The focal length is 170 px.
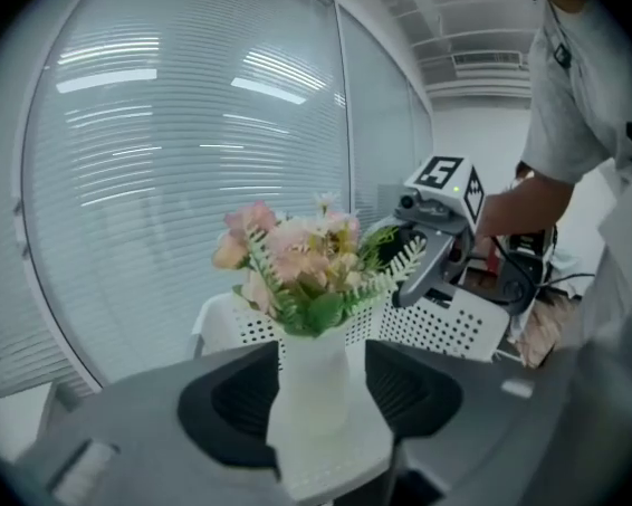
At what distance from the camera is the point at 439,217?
0.163m

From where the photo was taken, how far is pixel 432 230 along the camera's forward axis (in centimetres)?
16.1

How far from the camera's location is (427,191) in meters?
0.174

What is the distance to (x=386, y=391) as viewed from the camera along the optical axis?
68 millimetres

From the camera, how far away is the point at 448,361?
0.147 feet

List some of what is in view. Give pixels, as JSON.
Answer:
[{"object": "flowers", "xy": [298, 260]}, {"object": "perforated basket", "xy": [443, 323]}]

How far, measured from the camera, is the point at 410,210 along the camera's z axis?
0.626ft

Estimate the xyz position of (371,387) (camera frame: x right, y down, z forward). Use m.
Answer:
(0.032, 0.077, 0.078)

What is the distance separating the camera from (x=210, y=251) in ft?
1.458

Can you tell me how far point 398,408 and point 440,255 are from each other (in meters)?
0.137

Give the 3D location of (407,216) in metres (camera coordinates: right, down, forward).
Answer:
(0.115, -0.047, 0.196)

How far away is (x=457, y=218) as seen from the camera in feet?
0.509
